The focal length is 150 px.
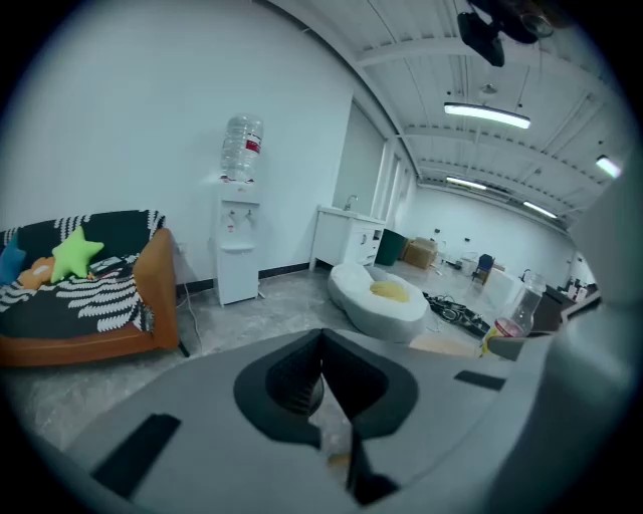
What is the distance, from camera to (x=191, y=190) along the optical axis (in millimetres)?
770

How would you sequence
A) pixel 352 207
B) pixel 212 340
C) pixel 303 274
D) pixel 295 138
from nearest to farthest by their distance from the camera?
1. pixel 212 340
2. pixel 295 138
3. pixel 303 274
4. pixel 352 207

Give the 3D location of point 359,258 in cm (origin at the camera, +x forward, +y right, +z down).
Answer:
(181.0, 48.8, 3.5)

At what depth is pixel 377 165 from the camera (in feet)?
8.532

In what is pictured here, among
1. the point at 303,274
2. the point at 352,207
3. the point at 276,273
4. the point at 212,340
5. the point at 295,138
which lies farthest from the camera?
the point at 352,207

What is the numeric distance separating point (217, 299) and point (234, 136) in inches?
44.64

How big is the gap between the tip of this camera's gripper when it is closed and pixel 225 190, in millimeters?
921

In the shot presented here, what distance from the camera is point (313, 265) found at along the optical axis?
1.849 meters

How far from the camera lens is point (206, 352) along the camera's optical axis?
0.586m

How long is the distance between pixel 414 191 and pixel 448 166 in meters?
1.555

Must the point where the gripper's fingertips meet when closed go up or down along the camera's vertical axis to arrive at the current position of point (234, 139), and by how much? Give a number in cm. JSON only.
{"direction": "up", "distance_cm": 75.8}

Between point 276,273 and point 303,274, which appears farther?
point 303,274

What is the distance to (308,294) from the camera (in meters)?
1.354

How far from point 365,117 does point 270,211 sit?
2.301 metres

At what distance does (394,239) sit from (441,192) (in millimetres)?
3795

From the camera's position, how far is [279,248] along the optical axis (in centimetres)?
149.4

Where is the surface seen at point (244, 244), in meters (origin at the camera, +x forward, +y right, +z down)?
(0.934, -0.491, -0.074)

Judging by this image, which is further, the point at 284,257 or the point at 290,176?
the point at 284,257

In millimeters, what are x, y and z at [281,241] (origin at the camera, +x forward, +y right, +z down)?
(1482, -375, -143)

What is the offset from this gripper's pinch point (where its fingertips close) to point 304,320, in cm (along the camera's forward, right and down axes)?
(91.0, -11.0, 41.0)

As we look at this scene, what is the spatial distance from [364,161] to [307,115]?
1.440 metres

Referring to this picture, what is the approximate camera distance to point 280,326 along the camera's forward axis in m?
0.914

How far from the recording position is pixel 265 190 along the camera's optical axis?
117.3 cm

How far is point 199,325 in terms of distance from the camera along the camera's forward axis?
2.382 feet

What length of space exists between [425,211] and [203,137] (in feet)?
19.521

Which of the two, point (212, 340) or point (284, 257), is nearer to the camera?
point (212, 340)

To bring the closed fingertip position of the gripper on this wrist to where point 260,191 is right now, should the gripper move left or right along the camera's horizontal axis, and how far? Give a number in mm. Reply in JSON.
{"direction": "left", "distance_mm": 383}
